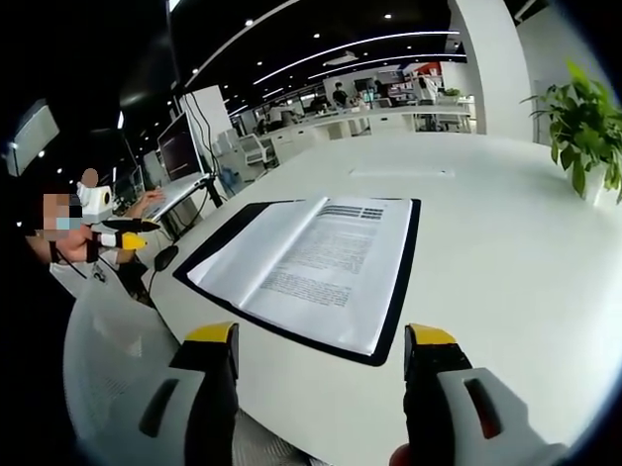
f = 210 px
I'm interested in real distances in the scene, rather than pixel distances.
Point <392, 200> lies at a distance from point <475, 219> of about 167mm.
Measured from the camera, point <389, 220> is 333mm away.
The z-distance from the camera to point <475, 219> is 271mm.
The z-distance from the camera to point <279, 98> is 4868mm.
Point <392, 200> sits 383mm from the camera.
